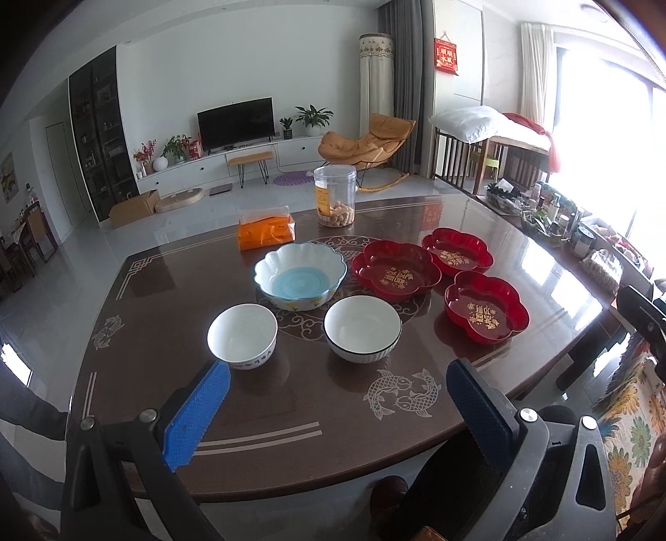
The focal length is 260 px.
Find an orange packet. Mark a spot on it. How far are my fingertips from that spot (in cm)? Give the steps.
Where the fingertips would meet: at (335, 352), depth ~ 13.1 cm
Orange packet: at (267, 233), depth ~ 61.7 cm
Forward = object depth - fingertip depth = 61.7 - 13.1 = 48.6 cm
Right of the fingertips ~ -17.4 cm
Down from the fingertips ~ -16.6 cm
Straight-line distance = sqrt(forward**2 + right**2 + down**2) = sqrt(48.6**2 + (-17.4)**2 + (-16.6)**2) = 54.2 cm
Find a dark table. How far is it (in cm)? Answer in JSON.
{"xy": [291, 400], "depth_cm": 33.6}
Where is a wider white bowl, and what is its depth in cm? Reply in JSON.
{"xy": [362, 329], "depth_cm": 39.6}
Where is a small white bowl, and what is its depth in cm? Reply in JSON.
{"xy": [242, 335], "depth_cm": 39.3}
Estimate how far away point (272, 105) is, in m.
2.33
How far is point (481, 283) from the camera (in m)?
0.48
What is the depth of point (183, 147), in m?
2.24
